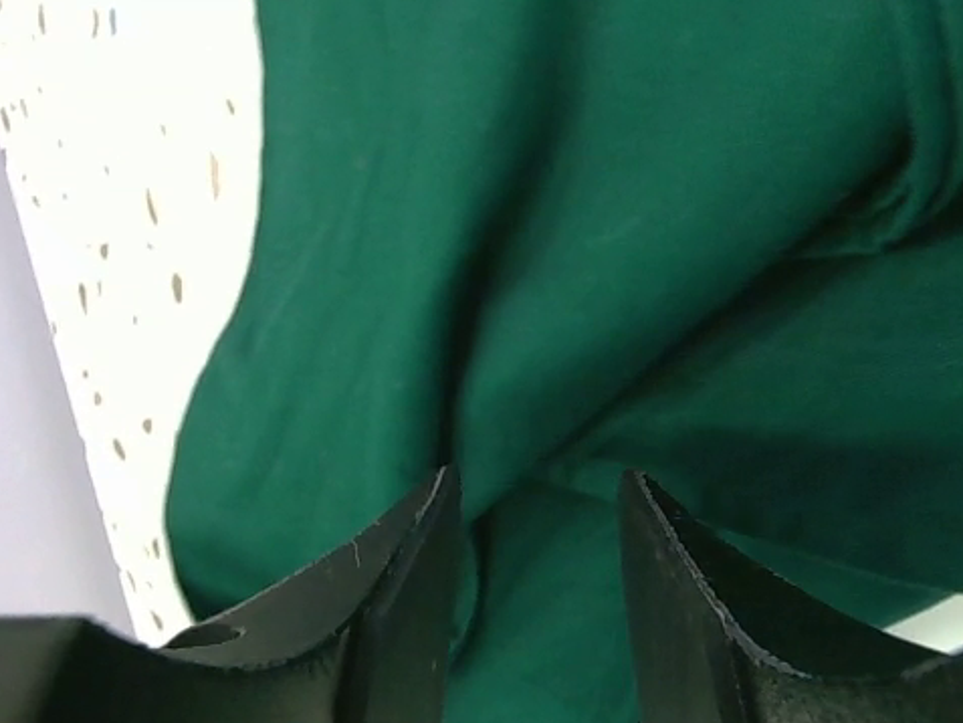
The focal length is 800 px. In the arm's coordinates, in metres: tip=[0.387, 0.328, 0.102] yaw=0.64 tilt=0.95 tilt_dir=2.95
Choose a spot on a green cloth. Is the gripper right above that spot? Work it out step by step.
Green cloth: pixel (764, 200)
Going straight down, the gripper lands at: (608, 463)
Gap right in the picture ≈ 0.041 m
Gap up in the picture ≈ 0.052 m
Picture right, in the arm's axes = (cos(yaw), sin(yaw)) = (cos(0.64), sin(0.64)) = (0.802, 0.597)
Picture up, in the arm's axes = (-sin(yaw), cos(yaw)) = (-0.597, 0.802)
Move = gap right · picture right + gap up · picture up = 0.041 · (0.802, 0.597) + 0.052 · (-0.597, 0.802) = (0.002, 0.066) m
New position = tip + move = (0.387, 0.328) + (0.002, 0.066) = (0.389, 0.394) m
Distance to move = √(0.002² + 0.066²) = 0.066 m
Lined up (within 0.02 m)? 0.066 ≥ 0.02, so no
